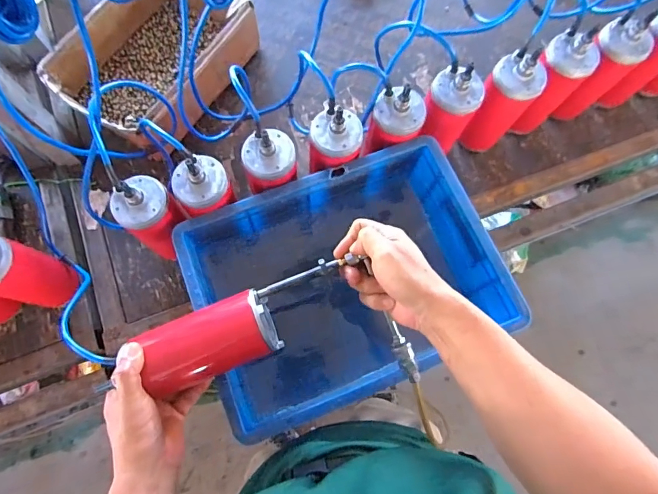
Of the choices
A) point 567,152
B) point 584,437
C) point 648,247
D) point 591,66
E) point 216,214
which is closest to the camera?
point 584,437

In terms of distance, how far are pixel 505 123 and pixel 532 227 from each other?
183 millimetres

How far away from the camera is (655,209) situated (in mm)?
1629

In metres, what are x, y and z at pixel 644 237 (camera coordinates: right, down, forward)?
(1.220, -0.036, 1.626)

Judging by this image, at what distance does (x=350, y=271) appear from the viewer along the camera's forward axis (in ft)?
1.495

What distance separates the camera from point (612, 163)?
758 mm

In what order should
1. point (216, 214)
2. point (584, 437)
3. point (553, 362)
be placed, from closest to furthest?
point (584, 437), point (216, 214), point (553, 362)

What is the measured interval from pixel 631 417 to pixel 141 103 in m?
1.806

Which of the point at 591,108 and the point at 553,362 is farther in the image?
the point at 553,362

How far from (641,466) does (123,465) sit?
452 mm

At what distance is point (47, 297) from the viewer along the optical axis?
22.60 inches

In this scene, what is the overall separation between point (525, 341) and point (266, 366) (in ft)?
3.873

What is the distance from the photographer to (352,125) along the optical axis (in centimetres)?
56.2

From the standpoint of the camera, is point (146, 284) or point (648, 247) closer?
point (146, 284)

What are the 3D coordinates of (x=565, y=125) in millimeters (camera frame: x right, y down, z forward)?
(439, -226, 771)

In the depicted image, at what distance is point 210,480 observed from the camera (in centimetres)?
126.6

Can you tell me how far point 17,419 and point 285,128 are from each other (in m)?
0.653

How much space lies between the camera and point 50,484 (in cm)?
126.3

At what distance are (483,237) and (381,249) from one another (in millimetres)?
204

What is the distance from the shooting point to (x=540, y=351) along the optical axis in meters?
1.476

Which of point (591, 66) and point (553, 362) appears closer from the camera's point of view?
point (591, 66)

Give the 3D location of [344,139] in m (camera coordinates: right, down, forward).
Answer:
(0.020, -0.149, 0.556)

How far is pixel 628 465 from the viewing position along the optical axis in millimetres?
330
